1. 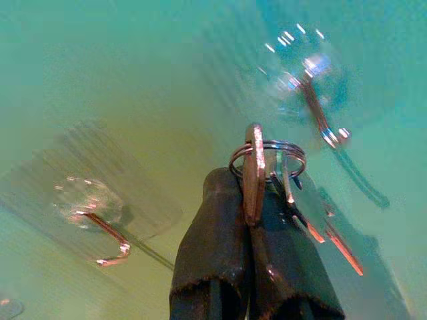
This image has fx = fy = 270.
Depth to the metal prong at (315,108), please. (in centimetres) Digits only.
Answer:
9.1
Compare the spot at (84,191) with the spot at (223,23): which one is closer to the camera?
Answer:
spot at (223,23)
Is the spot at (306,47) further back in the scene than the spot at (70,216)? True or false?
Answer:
false
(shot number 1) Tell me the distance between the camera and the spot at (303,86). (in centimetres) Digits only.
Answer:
8.7
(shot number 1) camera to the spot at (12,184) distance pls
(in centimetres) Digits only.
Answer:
10.2
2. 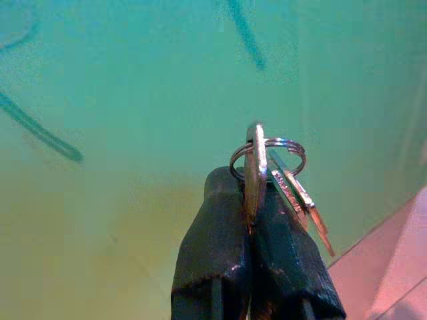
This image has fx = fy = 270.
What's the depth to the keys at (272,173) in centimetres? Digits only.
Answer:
7.9
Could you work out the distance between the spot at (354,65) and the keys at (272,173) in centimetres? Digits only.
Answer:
11.6
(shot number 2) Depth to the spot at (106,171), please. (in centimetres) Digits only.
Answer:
11.5
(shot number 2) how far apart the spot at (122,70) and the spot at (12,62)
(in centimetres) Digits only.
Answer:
3.4
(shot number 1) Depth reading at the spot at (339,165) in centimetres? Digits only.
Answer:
10.3
